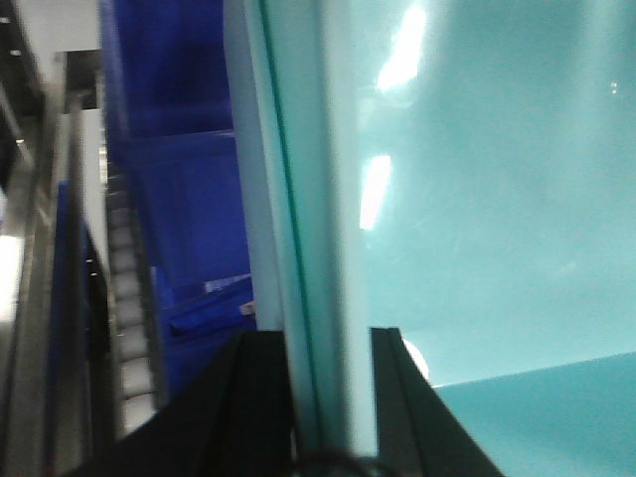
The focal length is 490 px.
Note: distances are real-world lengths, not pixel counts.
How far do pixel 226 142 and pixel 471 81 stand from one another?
22.2 centimetres

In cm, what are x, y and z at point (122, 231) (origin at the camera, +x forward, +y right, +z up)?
(56.1, -20.9, -1.7)

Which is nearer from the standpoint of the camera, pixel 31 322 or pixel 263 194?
pixel 263 194

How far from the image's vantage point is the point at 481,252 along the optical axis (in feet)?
0.711

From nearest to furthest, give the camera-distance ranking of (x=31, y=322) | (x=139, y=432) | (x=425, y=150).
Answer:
(x=139, y=432) → (x=425, y=150) → (x=31, y=322)

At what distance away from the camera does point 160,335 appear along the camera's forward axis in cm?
46.6

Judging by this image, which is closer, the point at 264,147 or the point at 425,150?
the point at 264,147

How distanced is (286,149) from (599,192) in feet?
0.628

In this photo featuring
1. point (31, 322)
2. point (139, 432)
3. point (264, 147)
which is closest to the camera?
point (139, 432)

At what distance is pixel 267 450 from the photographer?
0.244ft

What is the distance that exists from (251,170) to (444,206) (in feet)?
0.390

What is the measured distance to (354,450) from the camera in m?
0.073

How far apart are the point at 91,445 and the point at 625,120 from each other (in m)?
0.423

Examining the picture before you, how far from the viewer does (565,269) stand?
0.739ft

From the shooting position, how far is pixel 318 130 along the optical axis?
0.265 ft

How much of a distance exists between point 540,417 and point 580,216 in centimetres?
9.3

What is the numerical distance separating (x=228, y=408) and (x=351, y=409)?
0.021 m

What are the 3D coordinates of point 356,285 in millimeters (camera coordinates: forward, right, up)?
(78, 8, -11)

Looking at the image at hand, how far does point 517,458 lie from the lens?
0.705ft

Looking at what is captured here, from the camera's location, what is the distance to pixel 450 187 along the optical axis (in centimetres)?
21.2

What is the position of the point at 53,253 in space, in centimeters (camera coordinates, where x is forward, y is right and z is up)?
(46.6, -23.9, -3.5)

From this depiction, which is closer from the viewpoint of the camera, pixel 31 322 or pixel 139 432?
pixel 139 432

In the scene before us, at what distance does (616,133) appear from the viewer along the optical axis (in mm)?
223
